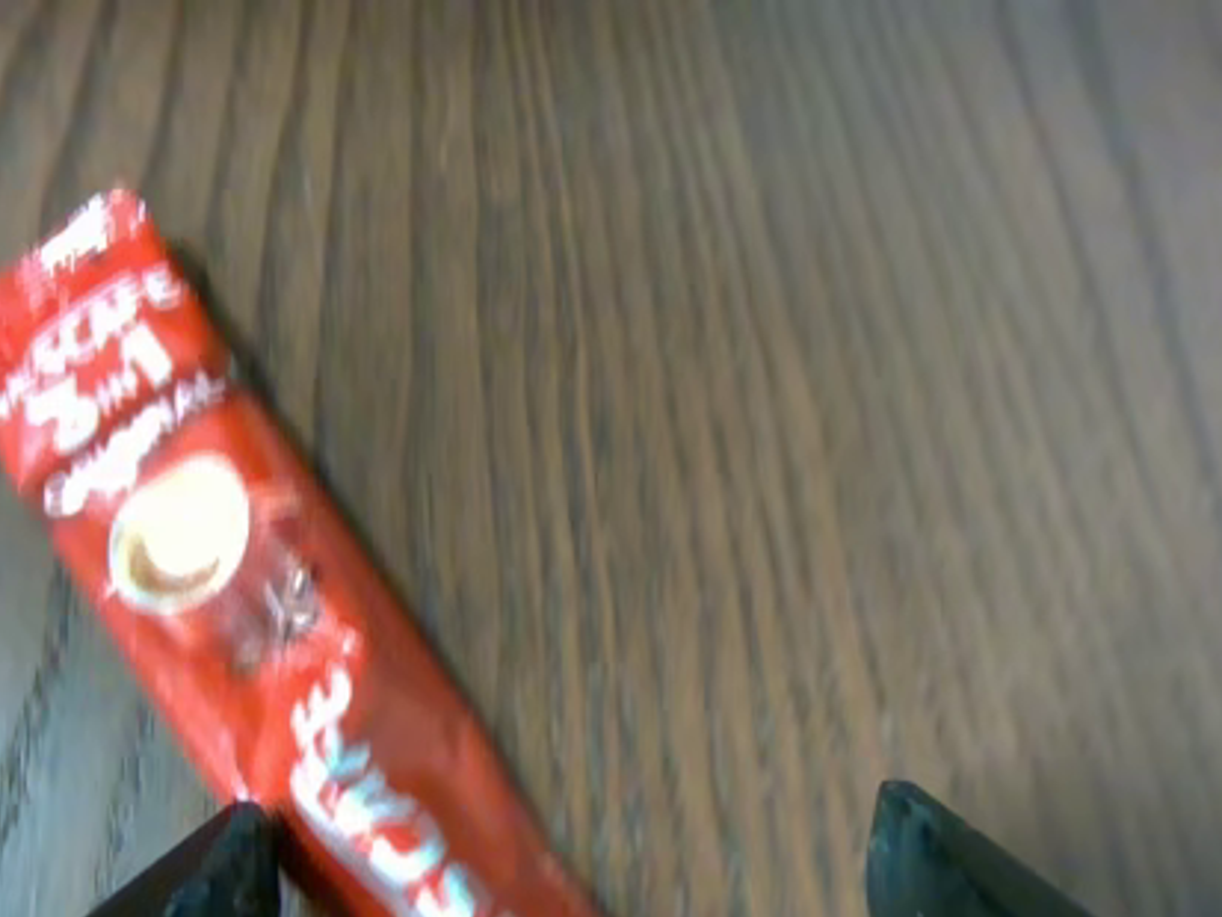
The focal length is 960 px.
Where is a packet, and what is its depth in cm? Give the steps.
Pixel: (329, 729)
Opposite edges: (197, 763), (409, 623)
Apparent size = sqrt((409 - 197)**2 + (763 - 623)**2) = 254 px
Real size ~ 2.8 cm
Depth = focal length * real size / apparent size = 960 * 2.8 / 254 = 10.6 cm
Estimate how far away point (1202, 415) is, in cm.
15.0
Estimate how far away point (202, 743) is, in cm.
10.3
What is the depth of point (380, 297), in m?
0.141
